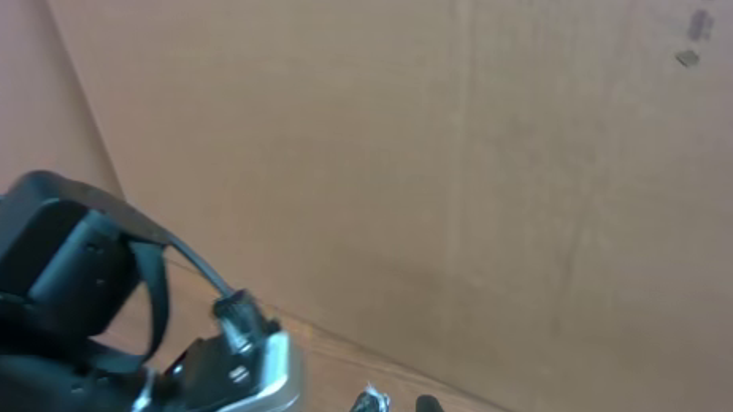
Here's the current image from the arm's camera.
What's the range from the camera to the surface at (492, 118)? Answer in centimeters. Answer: The surface at (492, 118) sits 49.7 centimeters from the camera.
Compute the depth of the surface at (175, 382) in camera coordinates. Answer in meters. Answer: From the viewpoint of this photo, the surface at (175, 382) is 0.299 meters away.
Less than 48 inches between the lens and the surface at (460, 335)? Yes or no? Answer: yes
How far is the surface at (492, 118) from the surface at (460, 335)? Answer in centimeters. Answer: Straight-line distance, the surface at (492, 118) to the surface at (460, 335): 31.9 centimeters.
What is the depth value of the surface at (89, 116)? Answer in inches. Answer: The distance between the lens and the surface at (89, 116) is 38.9 inches.
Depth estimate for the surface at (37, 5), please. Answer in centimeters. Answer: From the viewpoint of this photo, the surface at (37, 5) is 87.0 centimeters away.
